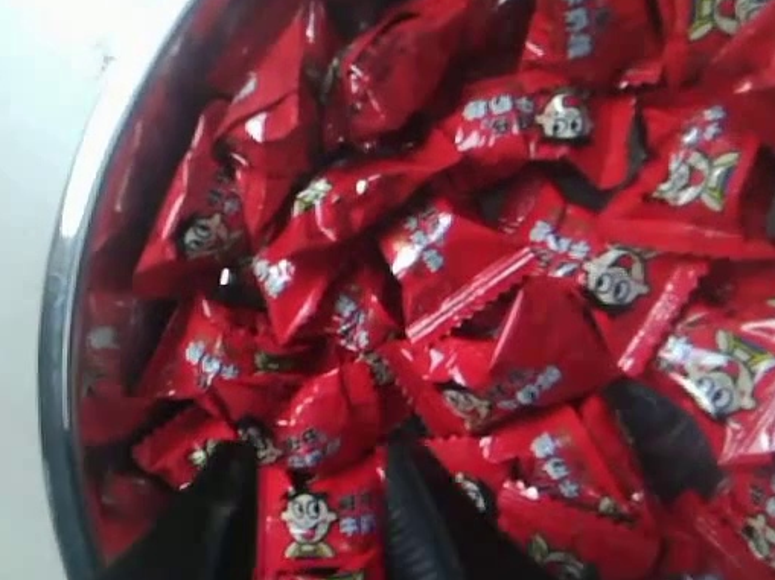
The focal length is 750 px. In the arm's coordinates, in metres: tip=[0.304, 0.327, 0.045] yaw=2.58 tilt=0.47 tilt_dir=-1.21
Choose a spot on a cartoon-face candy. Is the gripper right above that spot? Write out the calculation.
Cartoon-face candy: pixel (725, 5)
Spot straight below the gripper: (401, 422)
Error right in the image ≈ 0.057 m
Error up in the image ≈ 0.082 m
Image right, in the arm's axes = (cos(yaw), sin(yaw)) = (cos(2.58), sin(2.58)) = (-0.846, 0.533)
Image up, in the arm's axes = (-sin(yaw), cos(yaw)) = (-0.533, -0.846)
Move = error right * image right + error up * image up = 0.057 * (-0.846, 0.533) + 0.082 * (-0.533, -0.846) = (-0.092, -0.039) m
Target = tip + move = (0.304, 0.327) + (-0.092, -0.039) = (0.212, 0.288) m
Distance to move = sqrt((-0.092)^2 + (-0.039)^2) = 0.100 m
Lined up (within 0.02 m)? 0.100 >= 0.02, so no
